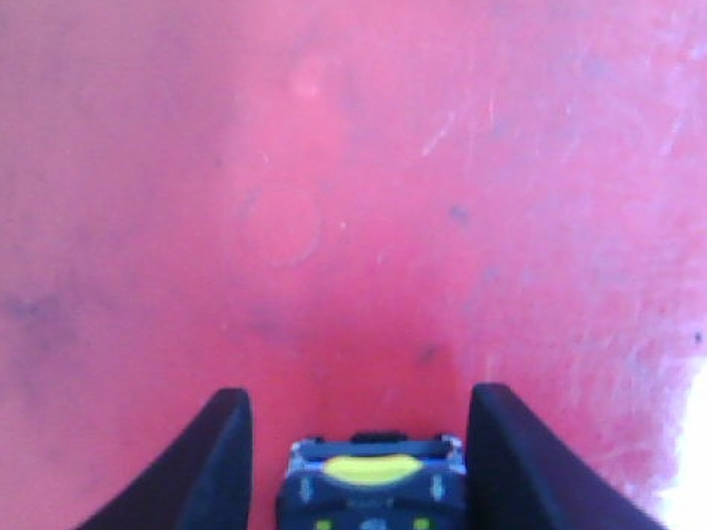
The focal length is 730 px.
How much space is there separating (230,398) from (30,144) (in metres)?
0.070

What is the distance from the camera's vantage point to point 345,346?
140 mm

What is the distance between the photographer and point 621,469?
0.135 m

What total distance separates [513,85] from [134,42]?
0.236ft

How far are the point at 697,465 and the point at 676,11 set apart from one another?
3.25 inches

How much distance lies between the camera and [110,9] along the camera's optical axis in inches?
5.52

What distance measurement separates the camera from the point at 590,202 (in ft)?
0.441

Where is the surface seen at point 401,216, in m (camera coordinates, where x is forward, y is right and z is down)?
(0.138, 0.009, -0.009)

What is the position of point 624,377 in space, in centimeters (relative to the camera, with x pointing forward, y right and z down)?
(13.5, 5.0, 2.1)

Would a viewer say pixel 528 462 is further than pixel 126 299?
No

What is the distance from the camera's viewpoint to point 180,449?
95 mm

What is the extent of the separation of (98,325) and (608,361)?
0.097 m

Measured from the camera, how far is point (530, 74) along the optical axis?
134 mm

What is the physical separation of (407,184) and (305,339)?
0.035 m

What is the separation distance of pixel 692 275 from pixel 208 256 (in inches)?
3.55

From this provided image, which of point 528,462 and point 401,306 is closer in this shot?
point 528,462

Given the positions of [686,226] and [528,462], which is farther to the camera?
[686,226]

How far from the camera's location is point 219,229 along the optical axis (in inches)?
5.57

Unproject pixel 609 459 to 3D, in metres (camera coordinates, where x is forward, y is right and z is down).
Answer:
(0.136, 0.047, 0.036)

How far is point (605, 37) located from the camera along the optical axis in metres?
0.132

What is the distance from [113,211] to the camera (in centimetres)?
14.3
